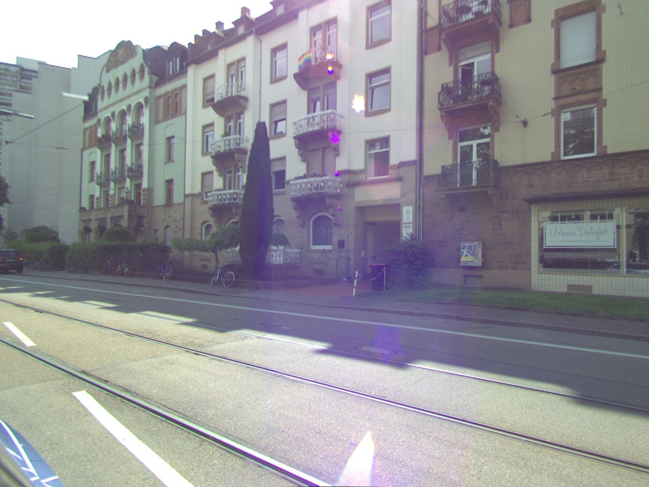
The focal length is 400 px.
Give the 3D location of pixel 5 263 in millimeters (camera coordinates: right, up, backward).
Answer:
(-22459, -1414, -29365)

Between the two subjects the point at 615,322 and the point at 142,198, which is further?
the point at 142,198

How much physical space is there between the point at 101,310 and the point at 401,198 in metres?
13.5

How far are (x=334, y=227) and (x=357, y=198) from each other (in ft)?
6.67

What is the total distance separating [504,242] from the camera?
1663 cm

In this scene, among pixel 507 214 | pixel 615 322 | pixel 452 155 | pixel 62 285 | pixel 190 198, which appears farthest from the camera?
pixel 190 198

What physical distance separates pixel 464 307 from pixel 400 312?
6.18ft

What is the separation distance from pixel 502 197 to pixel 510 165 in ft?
4.32

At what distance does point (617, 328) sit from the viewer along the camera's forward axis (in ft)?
28.8

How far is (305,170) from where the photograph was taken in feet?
77.0

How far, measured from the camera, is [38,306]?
11453mm

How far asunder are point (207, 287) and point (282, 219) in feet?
26.8

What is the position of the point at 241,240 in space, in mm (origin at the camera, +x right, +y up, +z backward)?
(-3822, 137, -18736)

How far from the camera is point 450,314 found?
417 inches

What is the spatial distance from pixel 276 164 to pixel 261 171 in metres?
7.44

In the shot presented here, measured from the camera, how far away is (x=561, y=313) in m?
10.3

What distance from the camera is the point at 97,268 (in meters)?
27.1

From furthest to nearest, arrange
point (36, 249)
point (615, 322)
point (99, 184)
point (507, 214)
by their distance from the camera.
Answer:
point (99, 184) > point (36, 249) > point (507, 214) > point (615, 322)

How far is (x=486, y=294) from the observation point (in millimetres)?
13870

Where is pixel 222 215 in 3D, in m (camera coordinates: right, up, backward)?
(-7.04, 1.88, -28.21)

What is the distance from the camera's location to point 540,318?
9.90 metres

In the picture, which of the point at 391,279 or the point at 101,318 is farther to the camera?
the point at 391,279

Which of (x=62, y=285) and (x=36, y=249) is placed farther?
(x=36, y=249)
